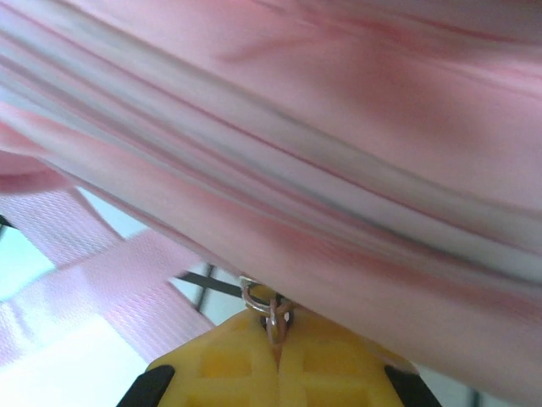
Guess how far point 88,316 is from the lens. Use cm. Roughly is fine. Format: JSON
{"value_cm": 13}
What's the distance to point 232,300 from the camera position in cm? Roughly is fine. Format: JSON
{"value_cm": 13}
Give the depth of point 272,348 relative to the camera. Use cm. Roughly is fine. Format: JSON
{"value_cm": 7}
Tell me the distance from the viewpoint to point 296,359. Use cm. Roughly is fine. Format: JSON
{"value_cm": 7}
Find the depth of point 299,336. Use cm. Roughly is fine. Format: JSON
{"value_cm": 8}
Estimate depth: point 191,388. Use cm. Roughly is fine. Format: JSON
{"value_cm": 6}
